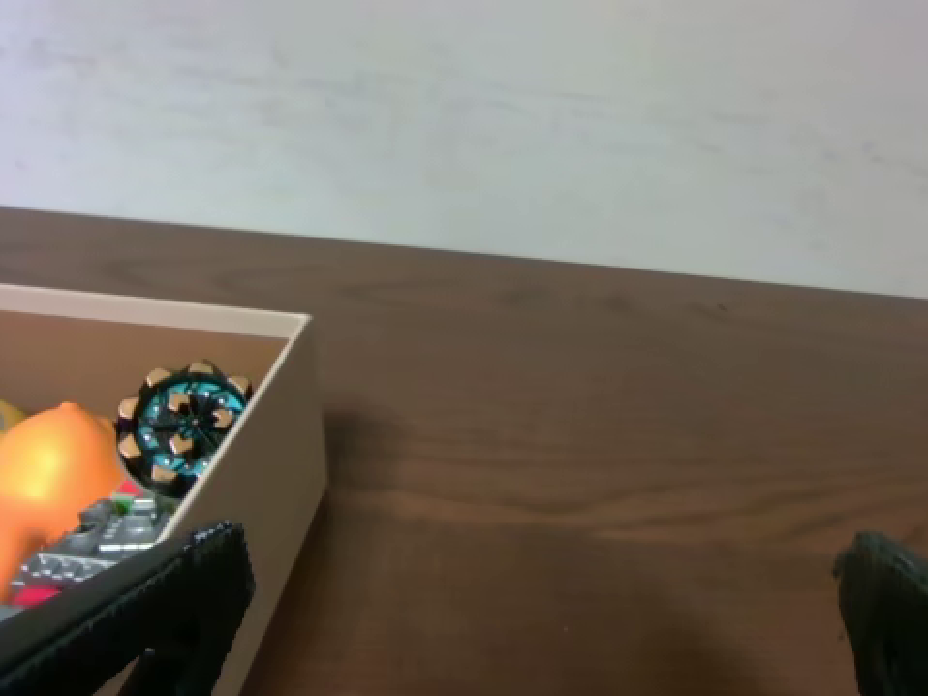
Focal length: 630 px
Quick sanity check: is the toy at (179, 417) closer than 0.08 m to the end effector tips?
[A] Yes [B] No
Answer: [B] No
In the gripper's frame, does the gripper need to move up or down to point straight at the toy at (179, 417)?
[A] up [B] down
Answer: [B] down
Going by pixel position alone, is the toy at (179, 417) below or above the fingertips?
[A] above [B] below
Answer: [A] above
